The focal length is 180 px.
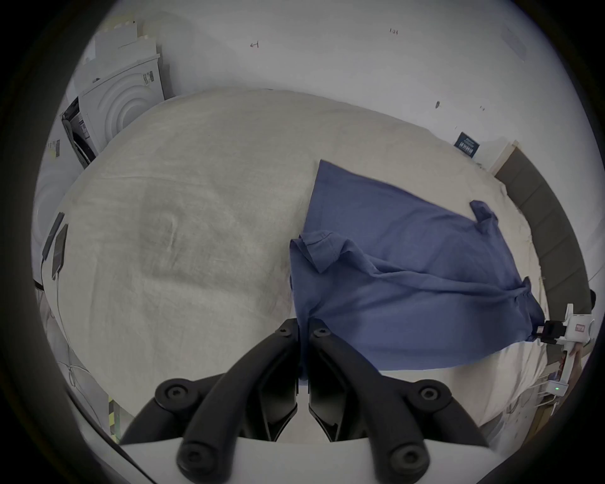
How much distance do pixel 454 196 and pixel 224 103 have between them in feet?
2.712

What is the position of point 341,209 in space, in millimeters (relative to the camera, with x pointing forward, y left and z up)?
(250, -55, 48)

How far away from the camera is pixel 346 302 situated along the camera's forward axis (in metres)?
0.175

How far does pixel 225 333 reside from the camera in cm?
17.2

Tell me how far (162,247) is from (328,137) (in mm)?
422

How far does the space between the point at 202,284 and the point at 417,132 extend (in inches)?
37.04

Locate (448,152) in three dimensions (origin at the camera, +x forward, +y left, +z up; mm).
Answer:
(571, -672, 417)

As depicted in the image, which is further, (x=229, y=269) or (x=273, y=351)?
(x=229, y=269)

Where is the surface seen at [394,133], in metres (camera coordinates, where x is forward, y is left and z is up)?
(0.512, -0.328, 0.395)

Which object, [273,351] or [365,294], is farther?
[365,294]

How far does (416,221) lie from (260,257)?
249 mm

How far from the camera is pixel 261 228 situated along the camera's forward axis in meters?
0.243

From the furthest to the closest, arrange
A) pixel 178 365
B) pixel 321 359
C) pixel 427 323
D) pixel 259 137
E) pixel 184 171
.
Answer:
pixel 259 137 → pixel 184 171 → pixel 427 323 → pixel 178 365 → pixel 321 359

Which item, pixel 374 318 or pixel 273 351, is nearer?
pixel 273 351

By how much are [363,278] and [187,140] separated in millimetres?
495

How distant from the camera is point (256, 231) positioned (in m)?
0.239

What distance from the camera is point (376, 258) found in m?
0.203

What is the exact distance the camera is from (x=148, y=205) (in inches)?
9.33

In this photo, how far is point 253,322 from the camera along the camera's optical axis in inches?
7.22

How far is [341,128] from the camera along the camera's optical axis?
44.1 centimetres

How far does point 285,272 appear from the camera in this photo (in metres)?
0.217

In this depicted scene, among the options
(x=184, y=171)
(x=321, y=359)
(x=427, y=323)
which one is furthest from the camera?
(x=184, y=171)

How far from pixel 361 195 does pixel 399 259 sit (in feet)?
0.448
